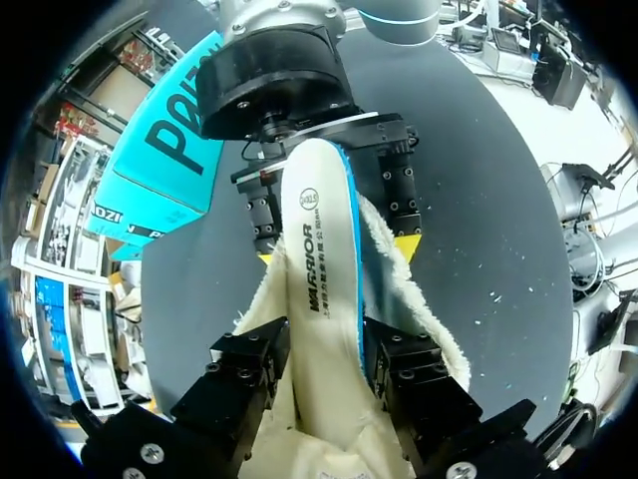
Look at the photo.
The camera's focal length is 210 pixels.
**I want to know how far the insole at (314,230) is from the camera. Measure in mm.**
113 millimeters.

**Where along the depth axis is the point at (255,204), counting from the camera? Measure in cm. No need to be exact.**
15 centimeters.

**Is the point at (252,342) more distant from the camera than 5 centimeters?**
Yes.

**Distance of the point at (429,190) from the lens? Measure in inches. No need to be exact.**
6 inches.

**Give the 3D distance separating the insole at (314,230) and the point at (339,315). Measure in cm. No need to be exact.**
5 centimeters.

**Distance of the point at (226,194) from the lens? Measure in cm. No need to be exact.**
25 centimeters.

